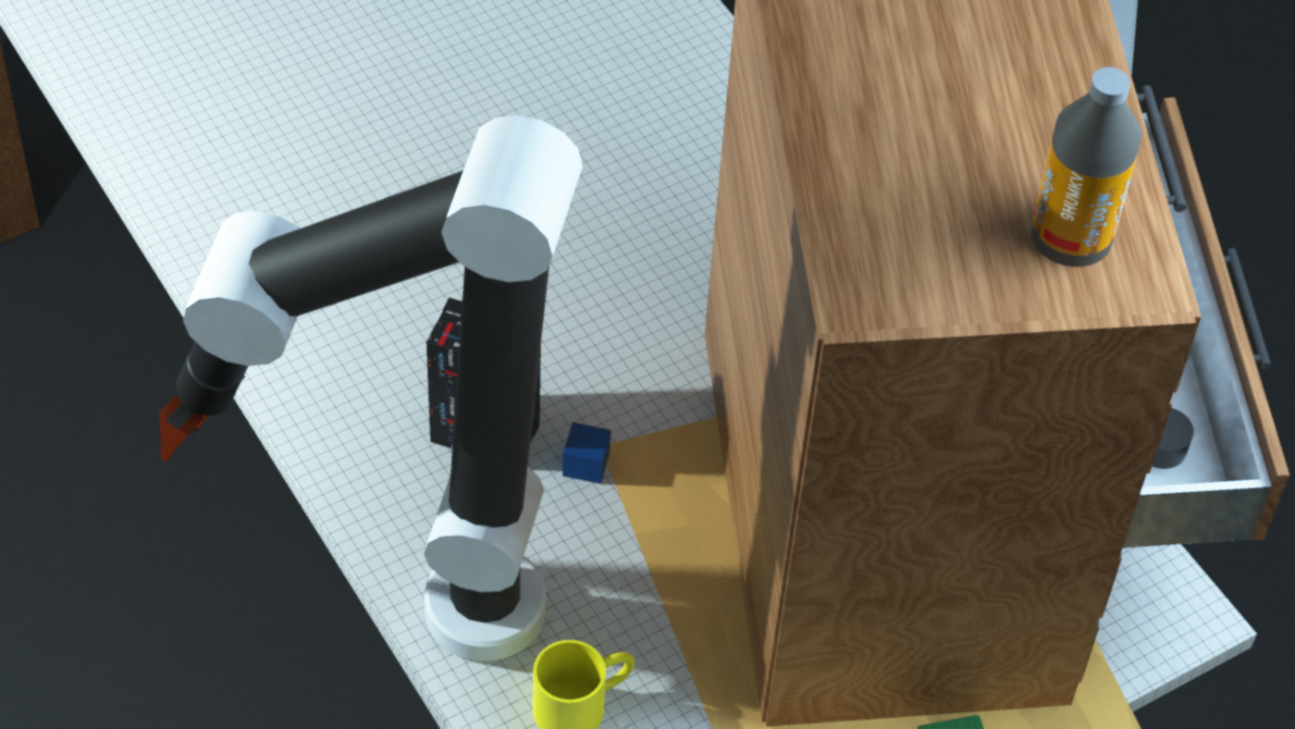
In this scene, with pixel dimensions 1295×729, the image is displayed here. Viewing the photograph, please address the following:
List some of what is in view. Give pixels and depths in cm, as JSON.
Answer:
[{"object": "bottle", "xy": [1087, 173], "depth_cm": 215.2}]

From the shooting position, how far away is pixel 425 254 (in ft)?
7.372

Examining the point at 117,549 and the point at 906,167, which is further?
the point at 117,549

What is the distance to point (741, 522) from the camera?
108.11 inches

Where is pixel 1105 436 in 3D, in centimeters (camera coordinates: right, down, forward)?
(39.8, 6.2, 232.9)

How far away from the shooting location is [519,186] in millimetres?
2174

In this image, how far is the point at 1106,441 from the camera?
2.336 m

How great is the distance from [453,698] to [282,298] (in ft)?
1.762

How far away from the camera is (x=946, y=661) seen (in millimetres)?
2607

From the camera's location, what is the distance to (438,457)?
285.7cm

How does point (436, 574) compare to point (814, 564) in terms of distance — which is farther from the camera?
point (436, 574)

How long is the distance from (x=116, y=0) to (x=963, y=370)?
1434 millimetres

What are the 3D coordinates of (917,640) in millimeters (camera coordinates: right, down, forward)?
(258, 264, 2570)

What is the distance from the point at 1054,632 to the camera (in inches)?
101.77

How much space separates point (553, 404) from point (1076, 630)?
2.106ft

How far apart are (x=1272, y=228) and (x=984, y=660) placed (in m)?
1.892

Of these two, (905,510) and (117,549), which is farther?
(117,549)

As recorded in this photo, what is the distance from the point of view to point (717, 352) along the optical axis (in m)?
2.866
